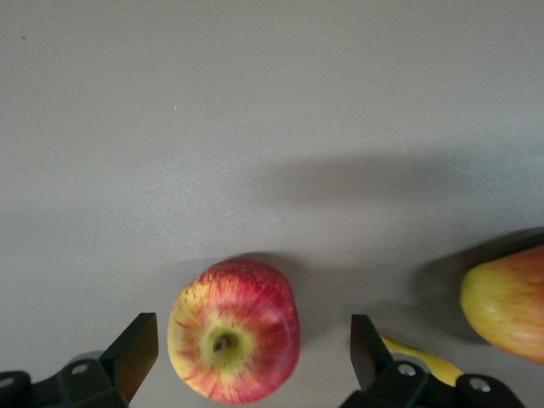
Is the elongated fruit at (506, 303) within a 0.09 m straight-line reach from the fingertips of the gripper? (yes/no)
No.
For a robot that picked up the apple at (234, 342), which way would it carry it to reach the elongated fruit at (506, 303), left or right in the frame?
Right.
